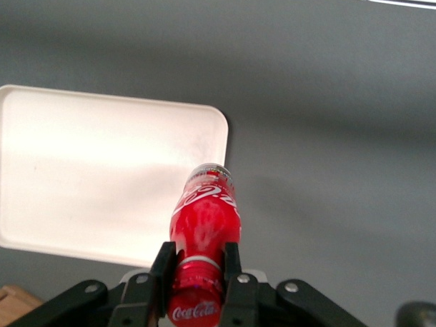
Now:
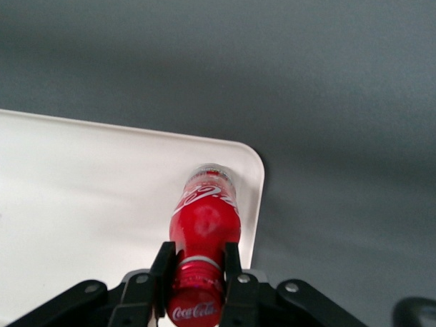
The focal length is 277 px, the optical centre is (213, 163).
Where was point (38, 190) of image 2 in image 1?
[63, 147]
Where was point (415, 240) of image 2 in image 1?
[337, 174]
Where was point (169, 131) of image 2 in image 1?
[158, 100]
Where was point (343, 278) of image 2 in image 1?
[287, 203]
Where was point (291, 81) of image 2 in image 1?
[247, 61]
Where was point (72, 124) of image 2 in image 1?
[86, 97]
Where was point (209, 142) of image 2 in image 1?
[189, 107]
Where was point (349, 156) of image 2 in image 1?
[289, 114]
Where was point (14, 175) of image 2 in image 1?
[44, 137]
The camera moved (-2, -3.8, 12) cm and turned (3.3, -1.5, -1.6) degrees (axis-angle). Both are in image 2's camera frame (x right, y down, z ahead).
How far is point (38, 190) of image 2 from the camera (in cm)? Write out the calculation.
Match in image 1: (63, 147)
Lens distortion: small
Without the rotation = (63, 147) rotated by (-3.3, 1.5, 1.6) degrees = (73, 159)
Disparity in x = 73 − 38 = 35 px
Pixels from centre = 73 − 213 = -140 px
Depth = (focal length × move right − pixels from centre × move ahead) / disparity = (277 × (-2) − (-140) × 12) / 35 = (-554 − (-1680)) / 35 = 1126 / 35 = 32.2 cm
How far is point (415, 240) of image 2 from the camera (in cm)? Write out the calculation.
Match in image 1: (337, 174)
Lens distortion: small
Without the rotation = (337, 174) rotated by (-3.3, 1.5, 1.6) degrees = (346, 194)
Disparity in x = 346 − 415 = -69 px
Pixels from centre = 346 − 213 = 133 px
Depth = (focal length × move right − pixels from centre × move ahead) / disparity = (277 × (-2) − 133 × 12) / (-69) = (-554 − 1596) / (-69) = -2150 / (-69) = 31.2 cm
